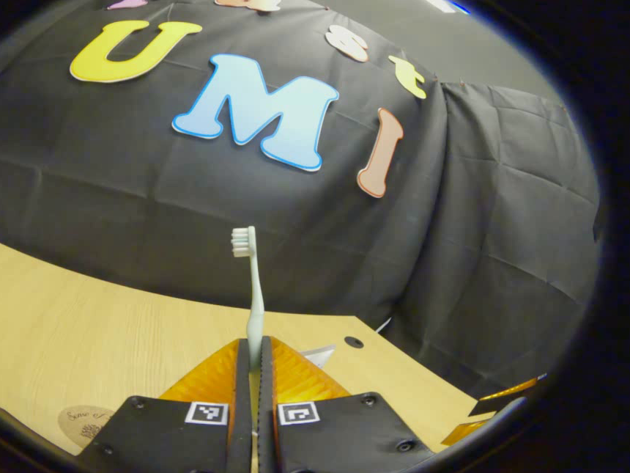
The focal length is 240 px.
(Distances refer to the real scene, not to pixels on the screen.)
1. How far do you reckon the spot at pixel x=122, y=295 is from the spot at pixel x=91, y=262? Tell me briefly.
Around 0.200 m, point to point.
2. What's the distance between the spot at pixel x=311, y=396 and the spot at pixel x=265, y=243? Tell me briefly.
Straight line: 0.607 m.
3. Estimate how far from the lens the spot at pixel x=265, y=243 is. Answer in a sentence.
It's roughly 0.660 m from the lens.
